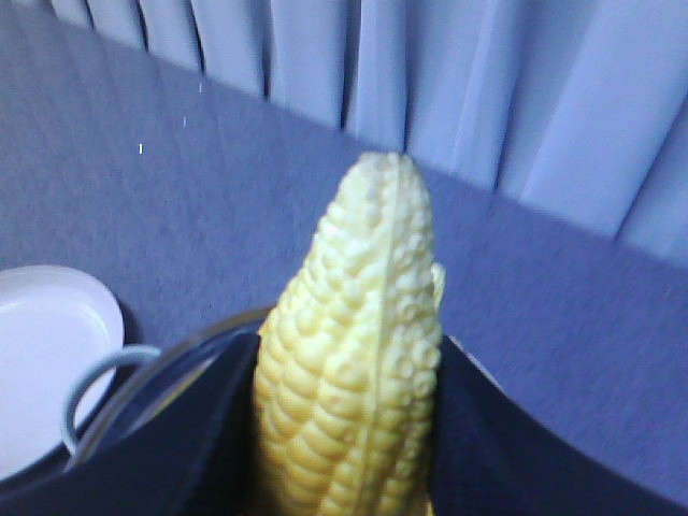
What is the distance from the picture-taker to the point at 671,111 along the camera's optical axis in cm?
44.2

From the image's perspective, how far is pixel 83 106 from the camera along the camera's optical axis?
796 mm

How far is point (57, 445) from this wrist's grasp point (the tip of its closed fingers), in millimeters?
375

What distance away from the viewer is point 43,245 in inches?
23.16

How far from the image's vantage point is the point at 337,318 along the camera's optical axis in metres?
0.092

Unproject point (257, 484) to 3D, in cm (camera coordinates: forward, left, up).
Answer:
(10.1, 1.6, -4.5)

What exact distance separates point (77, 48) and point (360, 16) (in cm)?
59.5

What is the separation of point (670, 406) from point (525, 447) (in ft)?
1.505

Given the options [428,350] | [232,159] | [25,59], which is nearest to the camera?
[428,350]

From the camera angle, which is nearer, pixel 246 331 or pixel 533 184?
pixel 246 331

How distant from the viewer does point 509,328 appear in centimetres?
50.5

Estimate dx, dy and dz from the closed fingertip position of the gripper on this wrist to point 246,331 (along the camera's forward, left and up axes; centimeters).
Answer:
(22.0, 6.1, -2.7)

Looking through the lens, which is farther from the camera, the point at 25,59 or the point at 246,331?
the point at 25,59

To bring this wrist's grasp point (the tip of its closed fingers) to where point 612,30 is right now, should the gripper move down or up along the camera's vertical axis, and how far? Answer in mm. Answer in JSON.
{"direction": "up", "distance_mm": 199}

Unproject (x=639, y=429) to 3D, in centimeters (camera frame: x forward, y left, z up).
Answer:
(43.3, -23.7, -15.0)

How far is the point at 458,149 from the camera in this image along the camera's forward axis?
0.594 m

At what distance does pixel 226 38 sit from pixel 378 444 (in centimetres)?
70.7

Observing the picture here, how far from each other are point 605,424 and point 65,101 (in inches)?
31.95

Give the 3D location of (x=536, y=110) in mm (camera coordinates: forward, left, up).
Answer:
(527, -190, 130)

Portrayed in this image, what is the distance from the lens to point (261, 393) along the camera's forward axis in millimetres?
98

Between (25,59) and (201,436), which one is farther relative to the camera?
(25,59)

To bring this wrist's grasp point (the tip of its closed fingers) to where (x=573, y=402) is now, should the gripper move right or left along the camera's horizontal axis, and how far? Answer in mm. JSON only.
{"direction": "right", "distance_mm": 192}

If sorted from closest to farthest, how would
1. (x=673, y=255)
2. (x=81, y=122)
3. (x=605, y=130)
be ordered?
(x=605, y=130) → (x=673, y=255) → (x=81, y=122)

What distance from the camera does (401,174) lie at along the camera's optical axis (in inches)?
4.10

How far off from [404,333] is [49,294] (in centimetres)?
50.8

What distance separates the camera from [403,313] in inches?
3.70

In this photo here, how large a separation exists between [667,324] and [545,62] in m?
0.270
